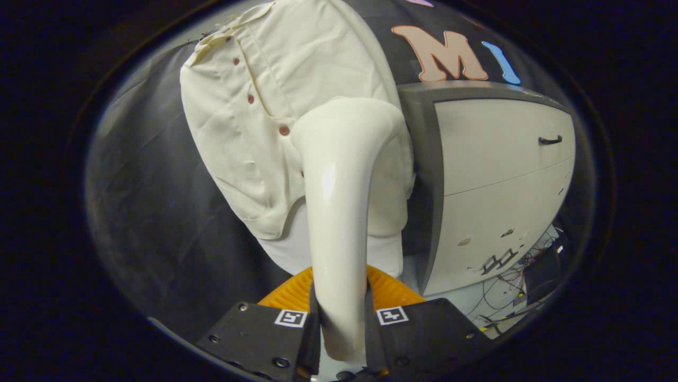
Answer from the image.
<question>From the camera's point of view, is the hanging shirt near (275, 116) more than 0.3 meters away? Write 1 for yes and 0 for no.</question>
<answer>0</answer>
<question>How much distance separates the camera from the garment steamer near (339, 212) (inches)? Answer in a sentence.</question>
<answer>The garment steamer near (339, 212) lies at roughly 3.6 inches from the camera.</answer>
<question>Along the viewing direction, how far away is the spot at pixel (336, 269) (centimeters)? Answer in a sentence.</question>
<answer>The spot at pixel (336, 269) appears at a camera distance of 8.8 centimeters.</answer>
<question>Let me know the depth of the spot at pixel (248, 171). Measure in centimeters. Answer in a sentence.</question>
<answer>The spot at pixel (248, 171) has a depth from the camera of 25.6 centimeters.</answer>
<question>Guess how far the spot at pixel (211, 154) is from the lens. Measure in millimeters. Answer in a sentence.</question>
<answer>Looking through the camera, the spot at pixel (211, 154) is about 241 millimeters away.</answer>
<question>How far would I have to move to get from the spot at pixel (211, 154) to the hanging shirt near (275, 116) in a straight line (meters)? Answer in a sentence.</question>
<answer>In the real scene, the spot at pixel (211, 154) and the hanging shirt near (275, 116) are separated by 0.162 meters, point to point.</answer>
